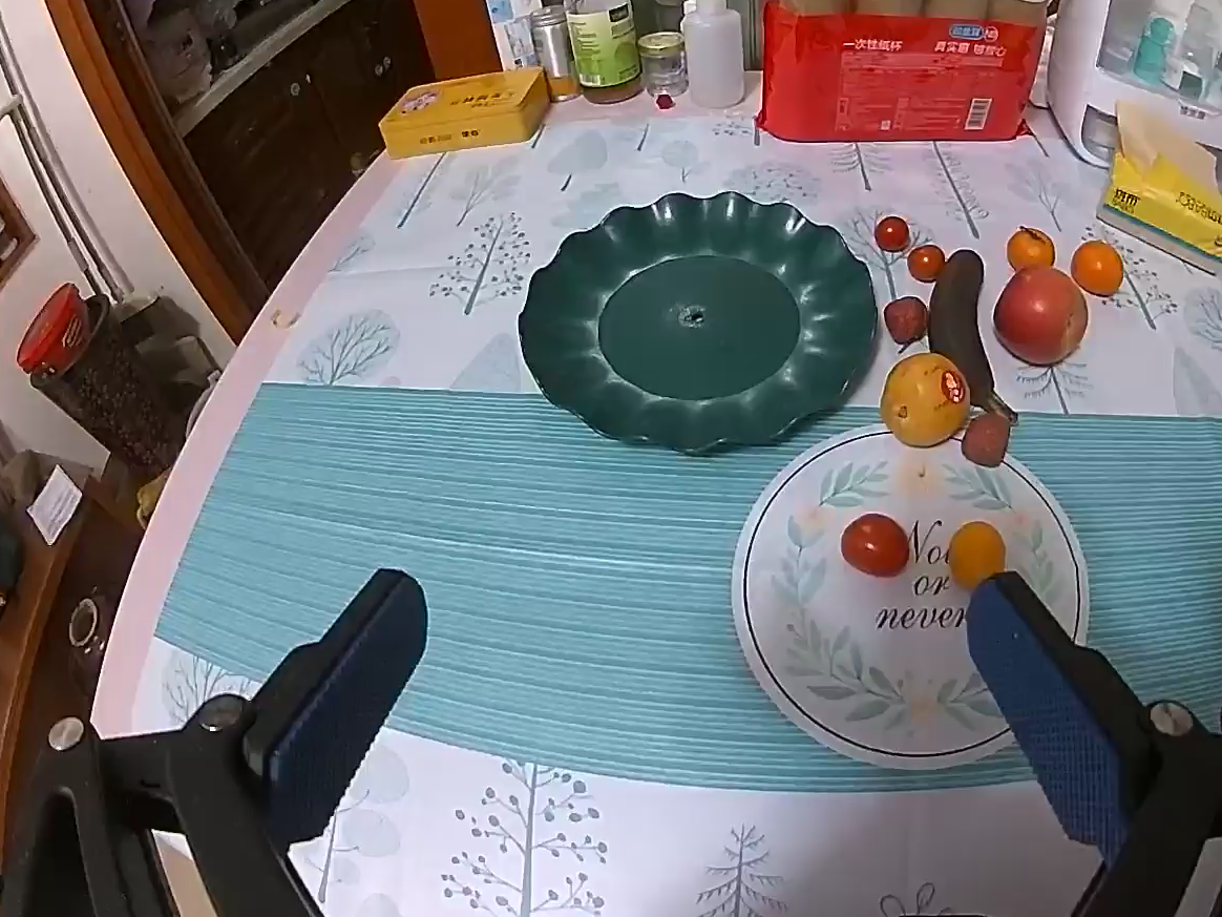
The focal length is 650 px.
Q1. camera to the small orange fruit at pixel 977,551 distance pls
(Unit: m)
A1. Roughly 0.303 metres.

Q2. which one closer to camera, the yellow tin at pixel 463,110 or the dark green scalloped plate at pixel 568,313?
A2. The dark green scalloped plate.

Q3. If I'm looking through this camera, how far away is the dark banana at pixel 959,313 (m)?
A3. Roughly 0.400 metres.

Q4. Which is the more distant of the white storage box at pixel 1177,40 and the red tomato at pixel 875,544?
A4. The white storage box.

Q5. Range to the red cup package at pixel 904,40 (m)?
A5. Roughly 0.488 metres.

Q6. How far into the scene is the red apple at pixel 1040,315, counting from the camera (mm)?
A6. Roughly 367 millimetres.

